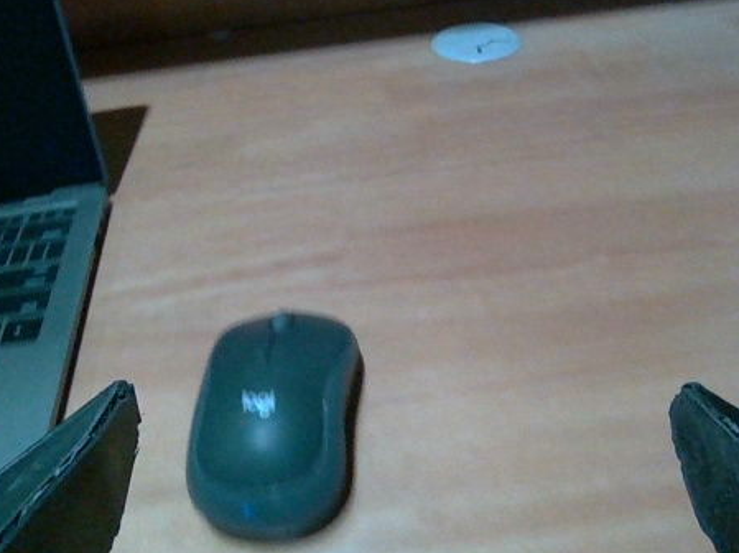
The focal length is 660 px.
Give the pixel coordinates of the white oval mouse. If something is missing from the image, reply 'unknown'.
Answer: unknown
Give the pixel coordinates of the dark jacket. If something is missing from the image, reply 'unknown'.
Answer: unknown
